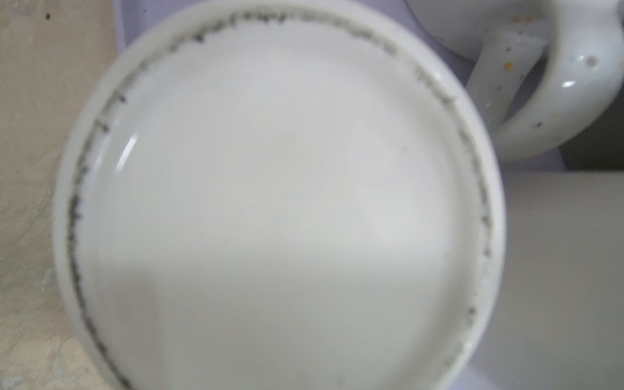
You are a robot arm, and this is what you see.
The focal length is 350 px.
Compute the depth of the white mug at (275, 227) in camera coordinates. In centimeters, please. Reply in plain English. The z-distance from the camera to the white mug at (275, 227) is 6.1 cm.
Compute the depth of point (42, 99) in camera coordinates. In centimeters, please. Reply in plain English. The z-distance from the camera to point (42, 99) is 13.3 cm.
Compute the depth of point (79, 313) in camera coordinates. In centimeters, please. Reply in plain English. The z-distance from the camera to point (79, 313) is 5.6 cm.
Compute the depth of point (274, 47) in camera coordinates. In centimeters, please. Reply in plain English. The z-distance from the camera to point (274, 47) is 6.0 cm.
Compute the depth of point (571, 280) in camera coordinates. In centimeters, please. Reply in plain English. The z-distance from the camera to point (571, 280) is 7.2 cm.
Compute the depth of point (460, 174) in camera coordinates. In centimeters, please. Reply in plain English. The z-distance from the camera to point (460, 174) is 6.4 cm.
